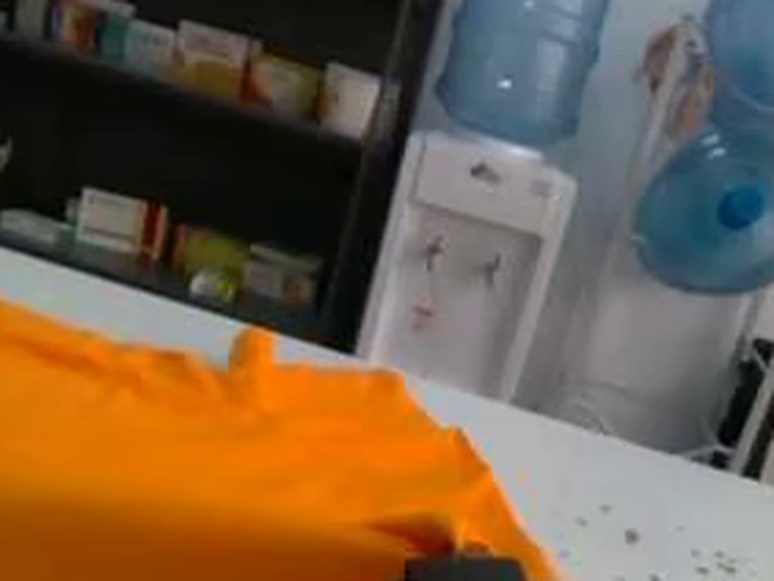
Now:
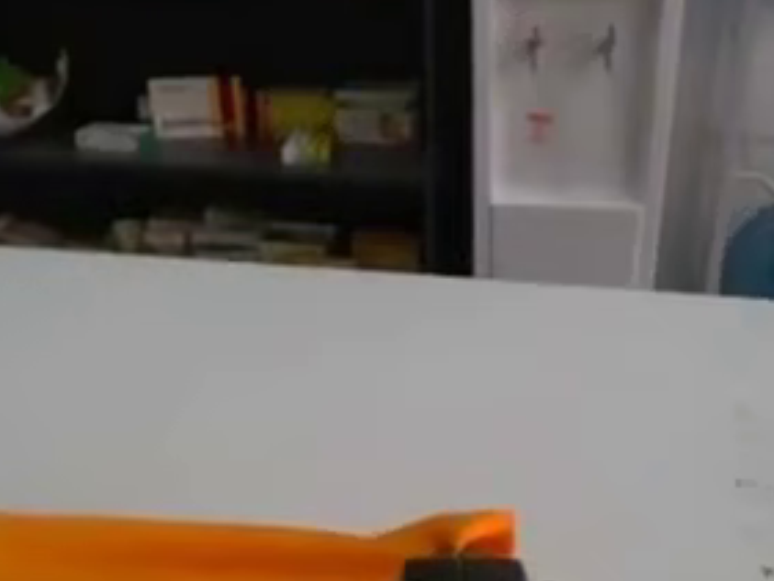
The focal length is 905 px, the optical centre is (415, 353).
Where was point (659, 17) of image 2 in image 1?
[536, 259]
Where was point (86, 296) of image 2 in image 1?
[93, 302]
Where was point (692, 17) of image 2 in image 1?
[560, 269]
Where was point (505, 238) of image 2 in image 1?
hidden
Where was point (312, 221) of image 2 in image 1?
hidden
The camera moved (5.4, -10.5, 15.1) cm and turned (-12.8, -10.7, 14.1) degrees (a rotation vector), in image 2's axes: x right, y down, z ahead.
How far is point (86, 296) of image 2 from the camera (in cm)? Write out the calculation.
Match in image 1: (93, 302)
Lens distortion: small
Without the rotation = (93, 302) rotated by (12.8, 10.7, -14.1) degrees = (239, 162)
Shift in x = 239 - 86 = 153 px
Pixels from centre = 239 - 415 = -176 px
Depth = (focal length · move right - pixels from centre · move ahead) / shift = (905 · 5.4 - (-176) · 15.1) / 153 = (4887 - (-2657.6)) / 153 = 7544.6 / 153 = 49.3 cm
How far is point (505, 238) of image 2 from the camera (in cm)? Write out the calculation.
Match in image 1: hidden, so can't triangulate
Depth by eye ≈ 148.9 cm
